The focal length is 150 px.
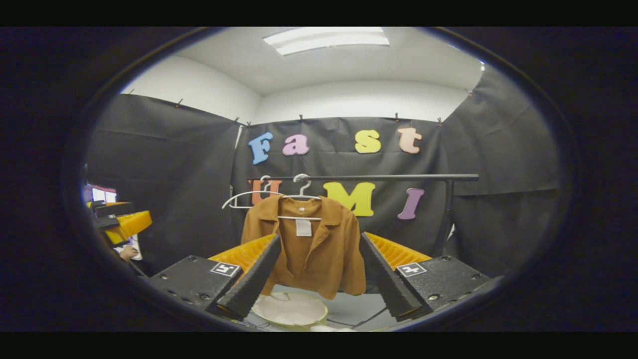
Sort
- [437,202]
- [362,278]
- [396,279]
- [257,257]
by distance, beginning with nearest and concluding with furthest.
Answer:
[396,279] < [257,257] < [362,278] < [437,202]

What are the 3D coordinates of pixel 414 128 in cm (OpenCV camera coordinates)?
(72.5, -54.3, 86.5)

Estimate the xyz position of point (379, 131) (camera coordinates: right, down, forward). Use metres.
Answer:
(0.451, -0.512, 0.977)

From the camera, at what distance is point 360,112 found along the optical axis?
1145mm

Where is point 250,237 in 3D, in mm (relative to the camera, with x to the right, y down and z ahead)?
(-247, 188, 480)

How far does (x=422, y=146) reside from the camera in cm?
85.0

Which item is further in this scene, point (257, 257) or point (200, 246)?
point (200, 246)

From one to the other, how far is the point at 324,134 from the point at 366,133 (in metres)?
0.319

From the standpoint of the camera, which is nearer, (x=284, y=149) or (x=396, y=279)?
(x=396, y=279)

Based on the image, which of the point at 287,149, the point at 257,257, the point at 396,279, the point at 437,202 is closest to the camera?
the point at 396,279

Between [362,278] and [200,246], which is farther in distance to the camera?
[200,246]

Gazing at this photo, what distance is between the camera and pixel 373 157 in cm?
99.8

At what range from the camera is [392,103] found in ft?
3.473

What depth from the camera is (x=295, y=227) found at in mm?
544

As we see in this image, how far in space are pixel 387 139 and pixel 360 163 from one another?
0.304 m

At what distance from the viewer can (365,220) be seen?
1.013 metres

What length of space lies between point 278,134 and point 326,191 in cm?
69.3

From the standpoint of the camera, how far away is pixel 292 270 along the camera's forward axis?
55.0 cm

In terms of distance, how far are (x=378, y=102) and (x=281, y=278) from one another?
1.689 m

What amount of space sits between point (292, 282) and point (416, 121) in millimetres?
1450

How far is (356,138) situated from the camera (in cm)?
102.6

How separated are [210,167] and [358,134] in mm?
1185

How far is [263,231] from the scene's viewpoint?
0.499 meters
